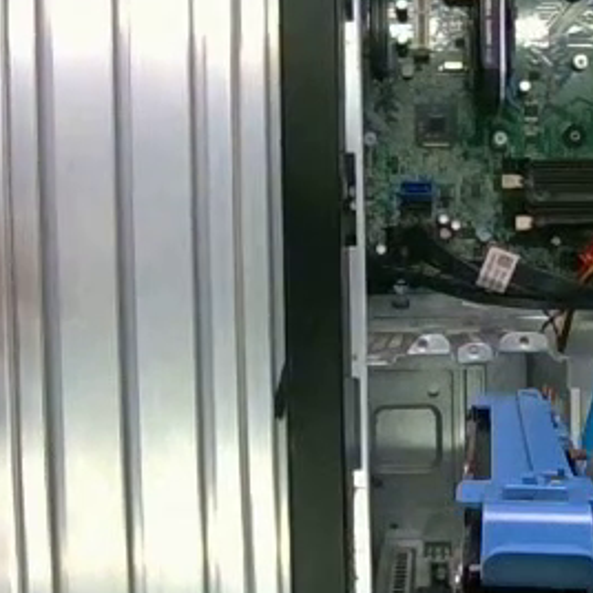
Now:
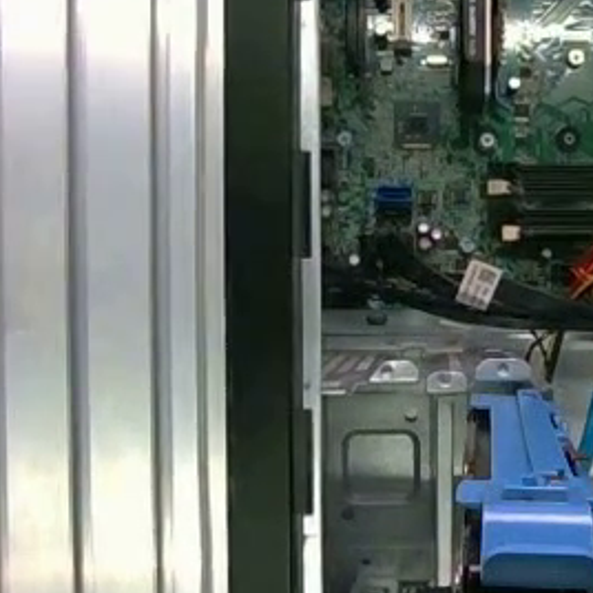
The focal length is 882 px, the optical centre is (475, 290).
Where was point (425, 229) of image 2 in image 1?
[445, 220]
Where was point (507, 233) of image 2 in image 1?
[520, 223]
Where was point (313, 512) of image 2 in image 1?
[361, 467]
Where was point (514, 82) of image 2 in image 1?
[524, 85]
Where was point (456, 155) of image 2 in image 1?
[472, 153]
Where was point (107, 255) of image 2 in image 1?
[152, 248]
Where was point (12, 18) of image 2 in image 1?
[62, 32]
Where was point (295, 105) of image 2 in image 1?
[341, 111]
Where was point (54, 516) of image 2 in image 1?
[107, 488]
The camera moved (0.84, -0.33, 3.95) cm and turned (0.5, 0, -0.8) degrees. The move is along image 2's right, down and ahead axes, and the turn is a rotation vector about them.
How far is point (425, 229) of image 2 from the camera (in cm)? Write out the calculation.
Same point in image 1: (445, 220)
Lens distortion: small
Without the rotation = (445, 220) rotated by (-0.5, 0, 0.8) degrees = (446, 227)
Disparity in x = 446 - 425 = 21 px
Pixels from centre = 446 - 475 = -29 px
Depth = (focal length * move right - pixels from centre * move ahead) / disparity = (882 * 0.84 - (-29) * 3.95) / 21 = (740.88 - (-114.55)) / 21 = 855.43 / 21 = 40.7 cm
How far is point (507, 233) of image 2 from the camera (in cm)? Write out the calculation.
Same point in image 1: (520, 223)
Lens distortion: small
Without the rotation = (520, 223) rotated by (-0.5, 0, 0.8) degrees = (521, 231)
Disparity in x = 521 - 507 = 14 px
Pixels from centre = 521 - 475 = 46 px
Depth = (focal length * move right - pixels from centre * move ahead) / disparity = (882 * 0.84 - 46 * 3.95) / 14 = (740.88 - 181.7) / 14 = 559.18 / 14 = 39.9 cm
